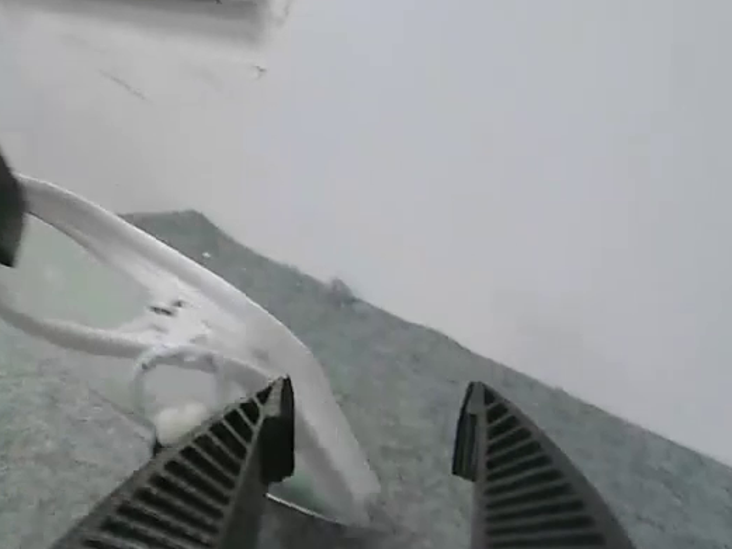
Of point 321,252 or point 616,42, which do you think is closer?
point 616,42

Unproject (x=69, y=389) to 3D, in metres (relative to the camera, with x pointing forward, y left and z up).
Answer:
(0.385, 0.181, -0.070)

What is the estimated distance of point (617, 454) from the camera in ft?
1.336

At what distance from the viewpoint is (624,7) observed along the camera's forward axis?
395 mm

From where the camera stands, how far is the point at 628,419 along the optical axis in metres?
0.448

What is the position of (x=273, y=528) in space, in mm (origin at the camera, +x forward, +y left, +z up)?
(304, 44, -122)

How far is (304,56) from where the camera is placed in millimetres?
562

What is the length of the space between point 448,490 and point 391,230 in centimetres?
24.5

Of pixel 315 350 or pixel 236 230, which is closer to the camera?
pixel 315 350

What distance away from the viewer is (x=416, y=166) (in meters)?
0.508

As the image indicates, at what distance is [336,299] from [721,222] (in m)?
0.296

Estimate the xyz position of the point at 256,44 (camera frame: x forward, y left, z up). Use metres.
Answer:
(0.596, 0.104, 0.218)

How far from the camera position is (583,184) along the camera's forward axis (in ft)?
1.386

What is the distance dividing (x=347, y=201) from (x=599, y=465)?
0.295 m

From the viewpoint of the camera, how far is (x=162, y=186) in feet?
2.485

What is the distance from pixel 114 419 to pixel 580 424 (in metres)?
0.300

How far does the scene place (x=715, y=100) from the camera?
14.38 inches

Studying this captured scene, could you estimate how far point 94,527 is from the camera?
8.3 centimetres

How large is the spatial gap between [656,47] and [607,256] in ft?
0.428

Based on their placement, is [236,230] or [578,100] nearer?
[578,100]

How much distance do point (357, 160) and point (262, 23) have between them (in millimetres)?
167
